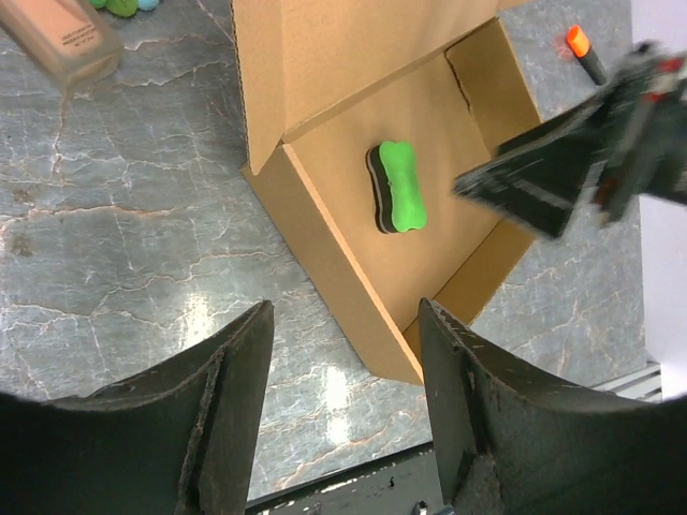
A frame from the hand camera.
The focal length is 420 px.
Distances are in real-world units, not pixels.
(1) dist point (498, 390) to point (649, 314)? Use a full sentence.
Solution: The vector from point (498, 390) to point (649, 314) has a length of 81 cm.
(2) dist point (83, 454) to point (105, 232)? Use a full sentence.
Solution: The vector from point (83, 454) to point (105, 232) has a length of 21 cm.
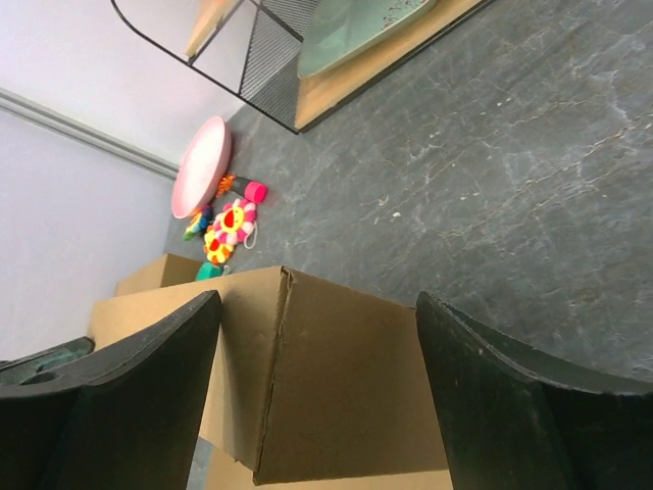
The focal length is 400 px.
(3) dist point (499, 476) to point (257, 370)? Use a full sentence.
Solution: The vector from point (499, 476) to point (257, 370) has a length of 7 cm.
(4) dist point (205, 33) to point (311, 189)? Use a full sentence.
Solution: The vector from point (205, 33) to point (311, 189) has a length of 19 cm.
